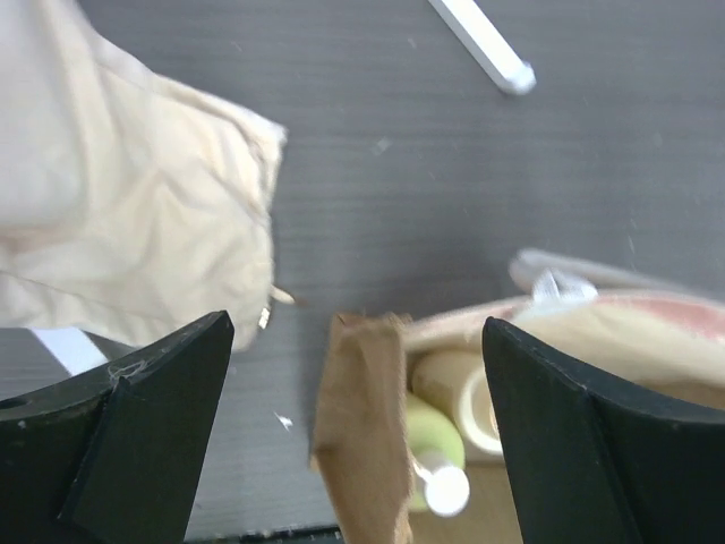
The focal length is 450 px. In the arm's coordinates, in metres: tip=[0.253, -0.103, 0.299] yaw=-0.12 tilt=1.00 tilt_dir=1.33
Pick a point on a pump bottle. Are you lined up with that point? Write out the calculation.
Pump bottle: at (436, 460)
Where the gripper would land if lowered vertically: (304, 322)
Error right in the image ≈ 0.079 m
Error up in the image ≈ -0.090 m
Image right, in the arm's axes = (cos(yaw), sin(yaw)) = (cos(-0.12), sin(-0.12)) = (0.993, -0.120)
Image up, in the arm's axes = (-sin(yaw), cos(yaw)) = (0.120, 0.993)
Move = error right · image right + error up · image up = 0.079 · (0.993, -0.120) + (-0.090) · (0.120, 0.993) = (0.068, -0.099) m
New position = tip + move = (0.253, -0.103) + (0.068, -0.099) = (0.321, -0.202) m
Length of the move = √(0.068² + (-0.099)²) = 0.120 m
Lined up (within 0.02 m)? 0.120 ≥ 0.02, so no
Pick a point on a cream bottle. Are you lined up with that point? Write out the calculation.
Cream bottle: at (462, 391)
Where the gripper would land if lowered vertically: (304, 322)
Error right in the image ≈ 0.112 m
Error up in the image ≈ -0.050 m
Image right, in the arm's axes = (cos(yaw), sin(yaw)) = (cos(-0.12), sin(-0.12)) = (0.993, -0.120)
Image up, in the arm's axes = (-sin(yaw), cos(yaw)) = (0.120, 0.993)
Move = error right · image right + error up · image up = 0.112 · (0.993, -0.120) + (-0.050) · (0.120, 0.993) = (0.105, -0.063) m
New position = tip + move = (0.253, -0.103) + (0.105, -0.063) = (0.358, -0.166) m
Length of the move = √(0.105² + (-0.063)²) = 0.122 m
Lined up (within 0.02 m)? 0.122 ≥ 0.02, so no
